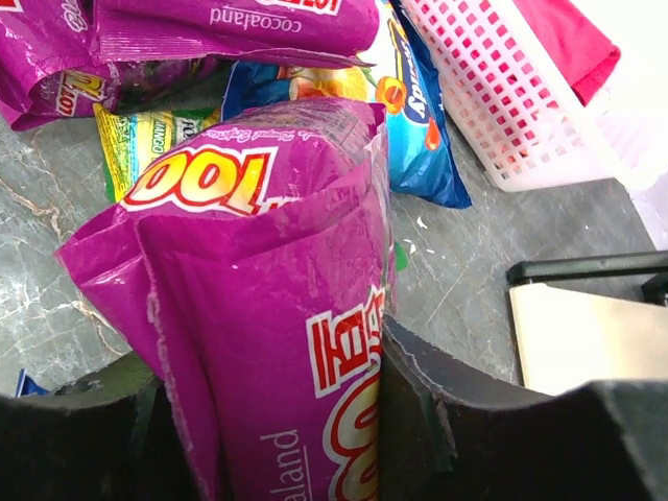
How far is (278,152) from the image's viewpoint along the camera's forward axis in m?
0.09

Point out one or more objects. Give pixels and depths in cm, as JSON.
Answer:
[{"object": "magenta-purple candy bag", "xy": [261, 240], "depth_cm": 6.9}]

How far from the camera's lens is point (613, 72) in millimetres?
490

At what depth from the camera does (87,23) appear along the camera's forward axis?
19.8 centimetres

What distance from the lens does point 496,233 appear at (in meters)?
0.40

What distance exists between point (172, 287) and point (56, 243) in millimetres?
173

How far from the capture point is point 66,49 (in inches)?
7.42

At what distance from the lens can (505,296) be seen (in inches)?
14.77

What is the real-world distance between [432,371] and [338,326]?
0.064 feet

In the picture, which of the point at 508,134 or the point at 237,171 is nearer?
the point at 237,171

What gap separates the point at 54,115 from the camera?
21.7 centimetres

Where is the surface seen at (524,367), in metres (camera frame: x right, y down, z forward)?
(0.141, 0.087, 0.348)

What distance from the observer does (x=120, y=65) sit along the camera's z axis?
0.671ft

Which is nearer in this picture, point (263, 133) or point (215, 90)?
point (263, 133)

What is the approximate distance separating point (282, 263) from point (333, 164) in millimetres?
28

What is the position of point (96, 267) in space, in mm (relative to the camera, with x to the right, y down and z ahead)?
(-39, 3, 70)

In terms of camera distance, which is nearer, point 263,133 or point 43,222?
point 263,133

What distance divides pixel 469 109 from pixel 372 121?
262 millimetres
